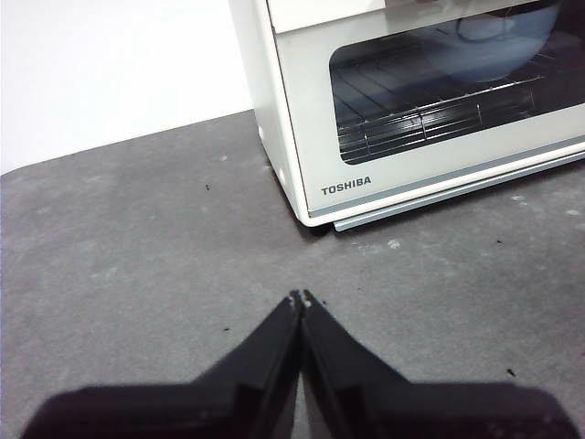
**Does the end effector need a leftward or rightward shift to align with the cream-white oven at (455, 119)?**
right

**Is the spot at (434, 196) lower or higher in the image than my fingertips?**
higher

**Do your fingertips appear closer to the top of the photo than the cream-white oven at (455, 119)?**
no

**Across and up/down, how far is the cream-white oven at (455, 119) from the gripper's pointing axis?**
right 12.2 cm; up 3.0 cm

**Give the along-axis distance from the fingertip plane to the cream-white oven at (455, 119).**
23.1 cm

